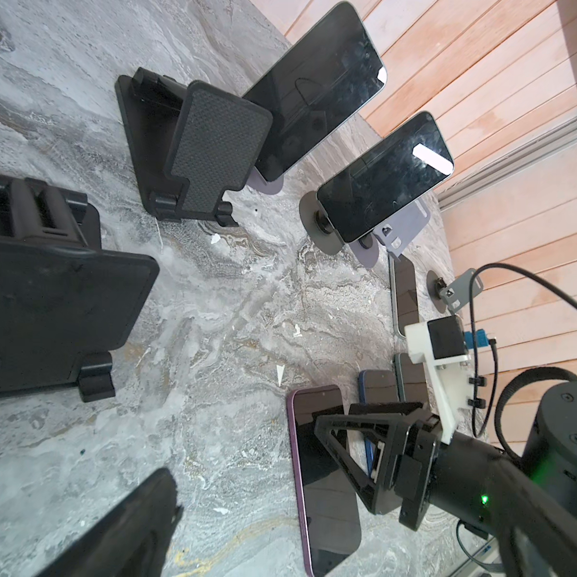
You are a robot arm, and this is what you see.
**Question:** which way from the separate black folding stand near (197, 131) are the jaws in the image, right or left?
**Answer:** Right

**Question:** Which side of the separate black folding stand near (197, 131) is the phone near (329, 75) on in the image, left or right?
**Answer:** Right

